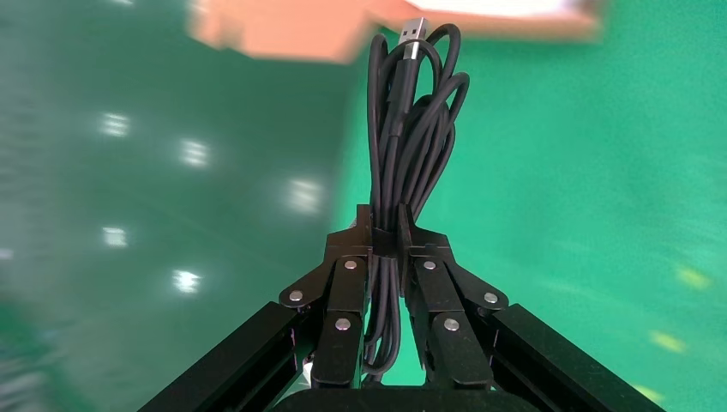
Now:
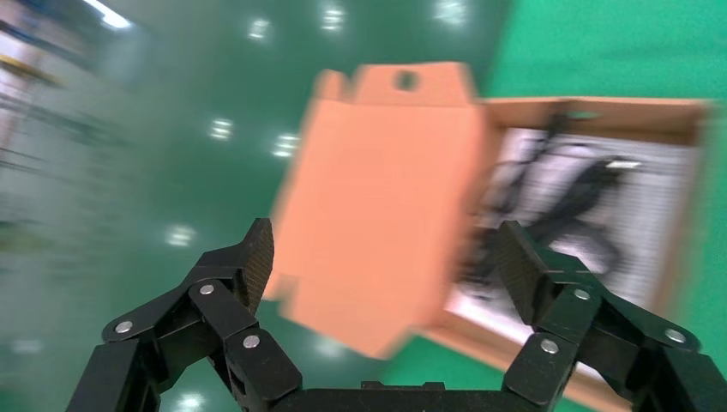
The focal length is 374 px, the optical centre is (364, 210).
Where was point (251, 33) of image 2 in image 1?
out of view
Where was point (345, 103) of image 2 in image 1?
out of view
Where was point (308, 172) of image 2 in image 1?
out of view
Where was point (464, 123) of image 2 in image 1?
out of view
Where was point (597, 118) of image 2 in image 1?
out of view
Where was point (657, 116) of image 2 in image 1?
out of view
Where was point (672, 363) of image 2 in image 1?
on the gripper
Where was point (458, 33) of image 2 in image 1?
out of view
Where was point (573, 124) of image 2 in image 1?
out of view
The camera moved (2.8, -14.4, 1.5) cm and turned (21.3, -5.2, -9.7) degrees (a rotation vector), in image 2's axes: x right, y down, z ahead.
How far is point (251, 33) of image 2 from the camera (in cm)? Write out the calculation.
Match in image 1: out of view, so can't triangulate
Depth by eye ~ 68.5 cm
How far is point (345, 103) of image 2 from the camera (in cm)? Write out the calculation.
Match in image 1: out of view, so can't triangulate
Depth by eye ~ 46.5 cm
